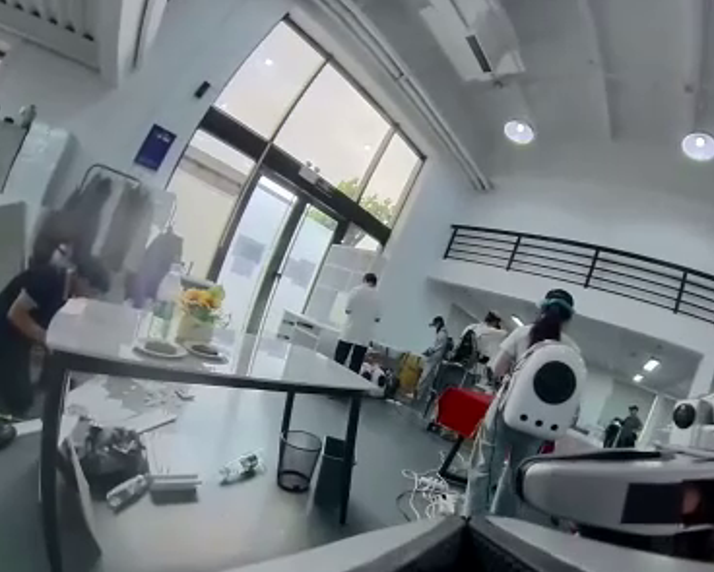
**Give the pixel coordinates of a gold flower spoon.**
I can't answer that: there isn't a gold flower spoon in the photo.

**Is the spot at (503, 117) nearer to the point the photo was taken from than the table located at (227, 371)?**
Nope.

